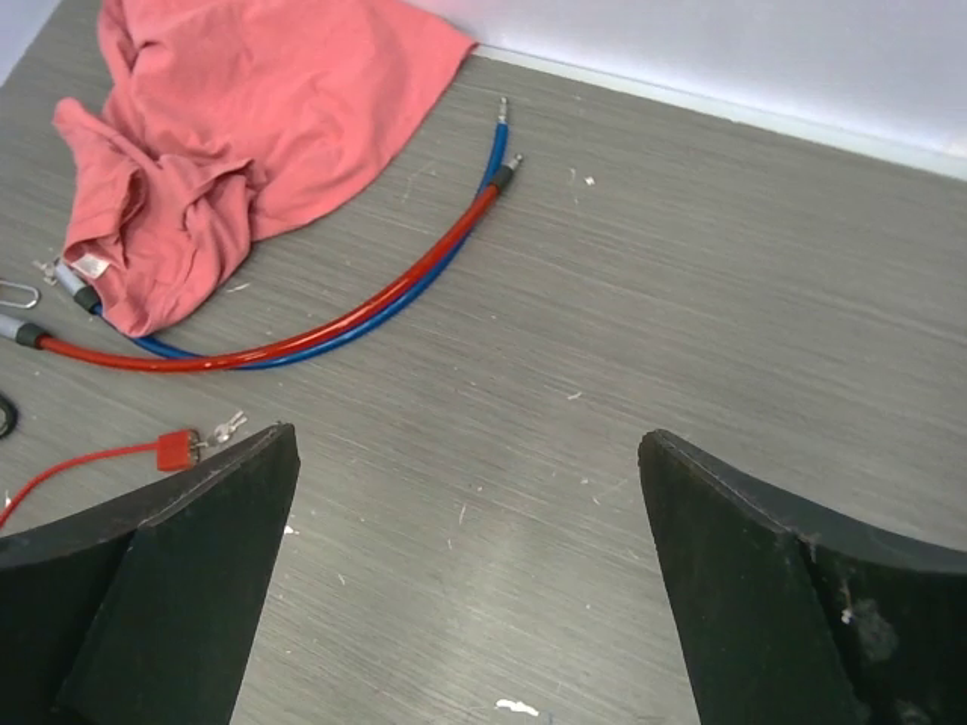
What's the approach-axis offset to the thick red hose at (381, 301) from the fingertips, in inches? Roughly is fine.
12 inches.

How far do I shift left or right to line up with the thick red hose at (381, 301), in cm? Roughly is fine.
8 centimetres left.

